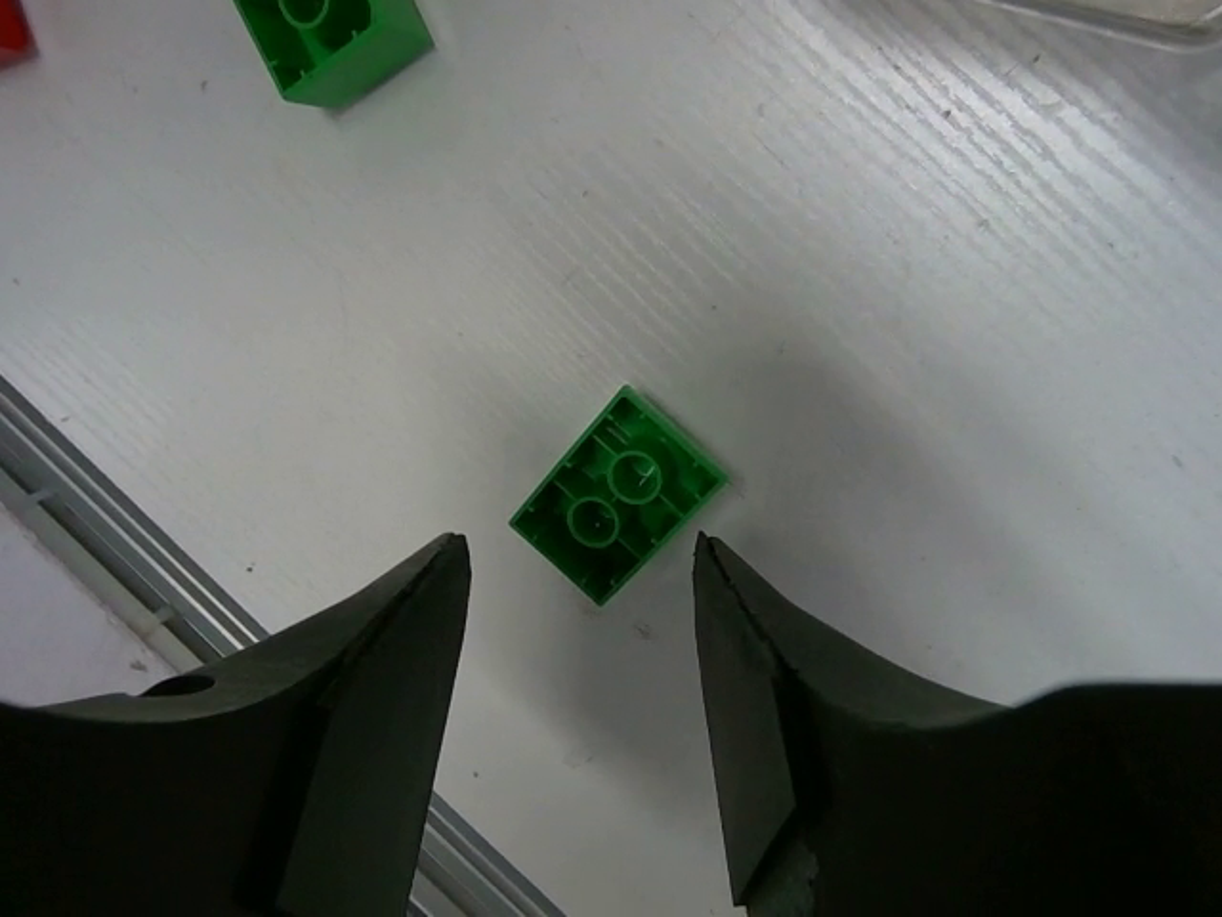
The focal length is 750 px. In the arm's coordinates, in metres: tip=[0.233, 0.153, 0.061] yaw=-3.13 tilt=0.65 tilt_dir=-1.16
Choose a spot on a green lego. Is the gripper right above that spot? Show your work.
Green lego: pixel (619, 493)
Going straight down, the gripper lands at: (620, 504)
Offset right in the picture: about 0.000 m
Offset up in the picture: about 0.002 m
Picture right, in the arm's axes = (cos(yaw), sin(yaw)) = (cos(-3.13), sin(-3.13)) = (-1.000, -0.012)
Picture up, in the arm's axes = (-sin(yaw), cos(yaw)) = (0.012, -1.000)
Move = offset right * picture right + offset up * picture up = 0.000 * (-1.000, -0.012) + 0.002 * (0.012, -1.000) = (0.000, -0.002) m
Target = tip + move = (0.233, 0.153) + (0.000, -0.002) = (0.233, 0.151) m
Distance to move = sqrt(0.000^2 + (-0.002)^2) = 0.002 m
Lined up (within 0.02 m)? 0.002 < 0.02, so yes
